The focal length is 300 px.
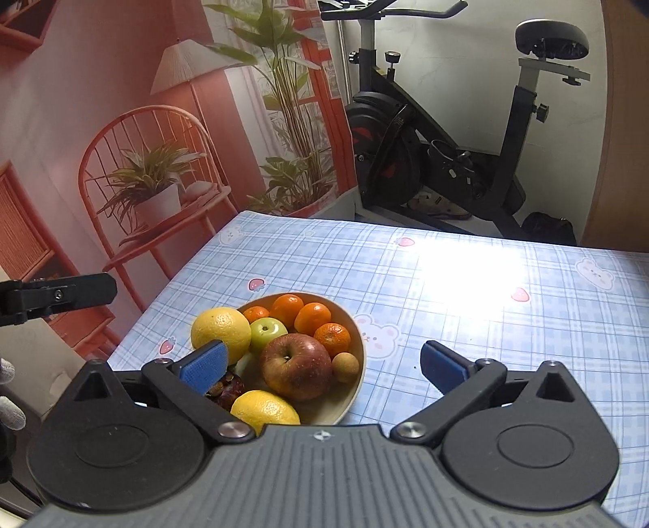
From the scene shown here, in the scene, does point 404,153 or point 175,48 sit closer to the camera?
point 175,48

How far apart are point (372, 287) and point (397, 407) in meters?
0.157

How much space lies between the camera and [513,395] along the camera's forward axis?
0.074m

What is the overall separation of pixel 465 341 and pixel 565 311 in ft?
0.428

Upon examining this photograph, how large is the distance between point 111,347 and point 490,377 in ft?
3.392

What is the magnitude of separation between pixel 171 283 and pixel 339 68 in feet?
3.665

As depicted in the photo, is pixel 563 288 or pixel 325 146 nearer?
pixel 563 288

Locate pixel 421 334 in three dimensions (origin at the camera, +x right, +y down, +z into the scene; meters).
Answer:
(0.103, 0.068, 0.300)

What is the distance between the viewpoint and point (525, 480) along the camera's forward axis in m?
0.035

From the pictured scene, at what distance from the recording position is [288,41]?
30.04 inches

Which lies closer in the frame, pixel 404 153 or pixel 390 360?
pixel 390 360

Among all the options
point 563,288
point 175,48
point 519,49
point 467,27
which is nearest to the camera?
point 563,288

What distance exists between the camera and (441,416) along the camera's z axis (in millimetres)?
61

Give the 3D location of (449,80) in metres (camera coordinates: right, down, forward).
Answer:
(0.501, -0.739, 0.954)

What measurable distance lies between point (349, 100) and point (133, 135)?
0.825 metres

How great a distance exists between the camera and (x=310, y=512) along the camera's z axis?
1.42 inches

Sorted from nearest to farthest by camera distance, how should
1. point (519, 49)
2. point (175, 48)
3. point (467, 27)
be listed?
point (519, 49) → point (175, 48) → point (467, 27)

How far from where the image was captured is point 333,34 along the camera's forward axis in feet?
3.566

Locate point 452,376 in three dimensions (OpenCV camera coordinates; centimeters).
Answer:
(4.8, 3.9, 9.9)

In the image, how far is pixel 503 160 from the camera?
749 millimetres

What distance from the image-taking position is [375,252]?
419 mm

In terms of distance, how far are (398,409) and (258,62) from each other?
3.062ft

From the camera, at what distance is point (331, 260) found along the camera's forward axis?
42.6 centimetres
